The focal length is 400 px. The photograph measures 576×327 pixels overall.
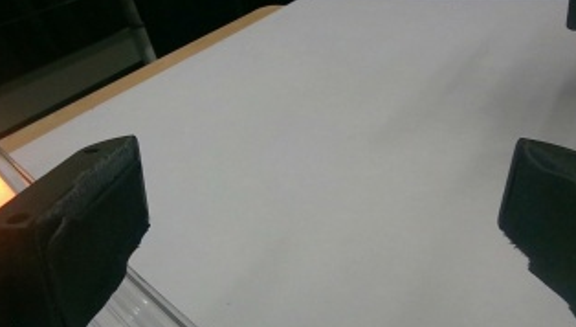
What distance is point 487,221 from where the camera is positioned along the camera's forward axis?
21.7 cm

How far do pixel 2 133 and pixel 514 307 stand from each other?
176.9 centimetres

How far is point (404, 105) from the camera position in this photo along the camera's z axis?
33.0cm

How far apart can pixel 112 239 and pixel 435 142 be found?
24.9cm

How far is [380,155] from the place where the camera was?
0.923 ft

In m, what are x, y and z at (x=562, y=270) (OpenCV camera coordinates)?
(0.053, 0.021, 0.075)

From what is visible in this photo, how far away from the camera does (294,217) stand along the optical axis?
246 mm

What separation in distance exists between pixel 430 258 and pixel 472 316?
37mm

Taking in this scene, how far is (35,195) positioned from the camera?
0.07m

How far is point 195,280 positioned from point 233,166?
0.10 meters

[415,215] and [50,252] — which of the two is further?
[415,215]

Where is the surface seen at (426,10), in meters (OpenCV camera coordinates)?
(0.178, -0.196, 0.507)

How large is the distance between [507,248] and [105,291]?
0.19 m

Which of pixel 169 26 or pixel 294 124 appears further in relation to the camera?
pixel 169 26

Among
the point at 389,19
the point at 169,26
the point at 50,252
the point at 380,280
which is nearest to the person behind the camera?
the point at 50,252

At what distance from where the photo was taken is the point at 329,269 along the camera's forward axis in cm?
20.9

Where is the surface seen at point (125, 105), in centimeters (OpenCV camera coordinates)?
(-17.4, -6.2, 42.9)

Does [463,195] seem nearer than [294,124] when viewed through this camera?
Yes

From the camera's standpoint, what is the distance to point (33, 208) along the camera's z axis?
0.07 metres

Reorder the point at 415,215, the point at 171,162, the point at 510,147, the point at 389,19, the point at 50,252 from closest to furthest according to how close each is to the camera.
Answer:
the point at 50,252
the point at 415,215
the point at 510,147
the point at 171,162
the point at 389,19

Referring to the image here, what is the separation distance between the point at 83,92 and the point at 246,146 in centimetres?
164.8

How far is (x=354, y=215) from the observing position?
0.780ft

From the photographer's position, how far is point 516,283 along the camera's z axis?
0.18m
